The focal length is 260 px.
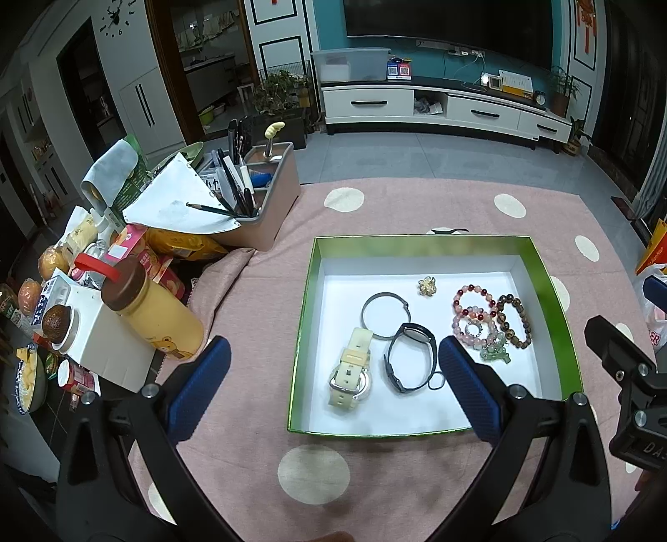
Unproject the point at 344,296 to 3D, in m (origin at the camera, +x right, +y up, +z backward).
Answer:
(0.013, -0.040, -0.316)

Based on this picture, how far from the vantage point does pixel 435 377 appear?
23.7cm

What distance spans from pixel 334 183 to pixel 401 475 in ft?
1.536

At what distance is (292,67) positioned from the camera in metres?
1.469

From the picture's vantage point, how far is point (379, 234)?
0.384 metres

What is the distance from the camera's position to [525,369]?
0.218 metres

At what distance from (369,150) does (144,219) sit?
142.4 centimetres

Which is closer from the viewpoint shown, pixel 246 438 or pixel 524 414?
pixel 524 414

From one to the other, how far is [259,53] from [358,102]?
880mm

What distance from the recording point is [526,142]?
1419 millimetres

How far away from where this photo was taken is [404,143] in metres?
1.504

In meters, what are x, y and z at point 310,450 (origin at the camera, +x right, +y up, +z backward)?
(-0.023, -0.185, -0.206)

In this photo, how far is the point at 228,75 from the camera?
256.3 cm

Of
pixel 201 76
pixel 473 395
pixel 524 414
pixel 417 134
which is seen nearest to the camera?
pixel 524 414

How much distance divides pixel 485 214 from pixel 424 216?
0.119 metres

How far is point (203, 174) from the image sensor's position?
37.4 centimetres

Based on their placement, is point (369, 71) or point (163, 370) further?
point (369, 71)

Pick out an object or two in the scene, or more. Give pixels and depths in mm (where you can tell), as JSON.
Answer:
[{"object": "small gold flower brooch", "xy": [426, 286], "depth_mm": 301}, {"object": "dark hair clip", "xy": [446, 230]}, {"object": "black band", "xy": [410, 358]}, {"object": "green-walled box", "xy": [550, 292], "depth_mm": 208}, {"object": "yellow bottle", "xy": [154, 317], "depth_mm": 222}, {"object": "green jade pendant", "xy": [495, 350], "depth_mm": 237}]
